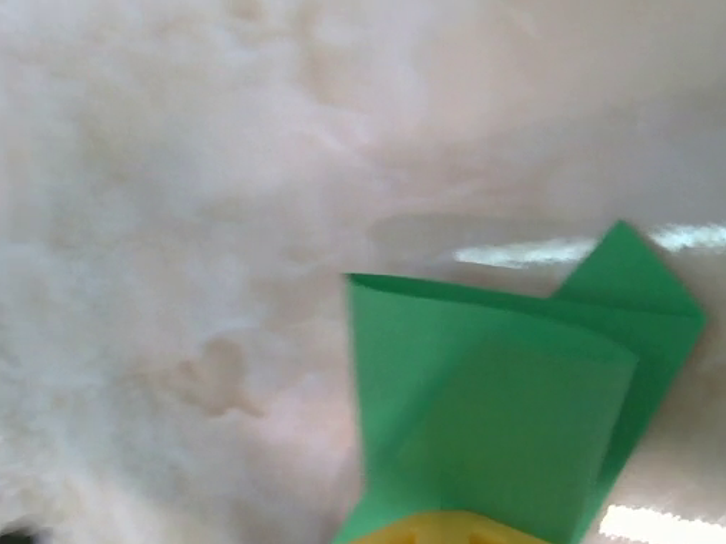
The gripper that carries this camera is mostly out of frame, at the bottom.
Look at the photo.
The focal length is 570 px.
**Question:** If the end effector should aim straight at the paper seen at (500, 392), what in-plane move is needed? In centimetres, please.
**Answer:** right: 0.8 / up: 2.7

